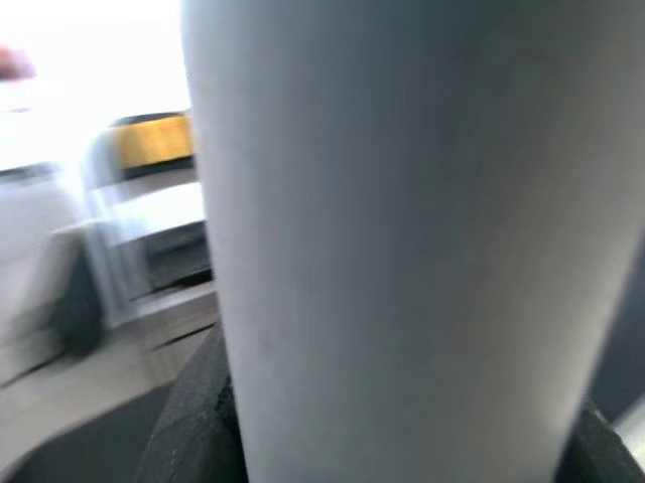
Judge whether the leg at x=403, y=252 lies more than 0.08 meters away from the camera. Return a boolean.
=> False
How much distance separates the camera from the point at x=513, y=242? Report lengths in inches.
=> Estimated at 1.8 inches.
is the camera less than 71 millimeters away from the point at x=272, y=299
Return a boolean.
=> True
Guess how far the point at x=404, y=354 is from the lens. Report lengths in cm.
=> Looks like 5.0 centimeters.
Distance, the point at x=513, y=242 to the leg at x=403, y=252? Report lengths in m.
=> 0.012 meters
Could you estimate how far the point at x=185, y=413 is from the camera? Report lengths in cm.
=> The camera is 6.3 centimeters from the point at x=185, y=413.
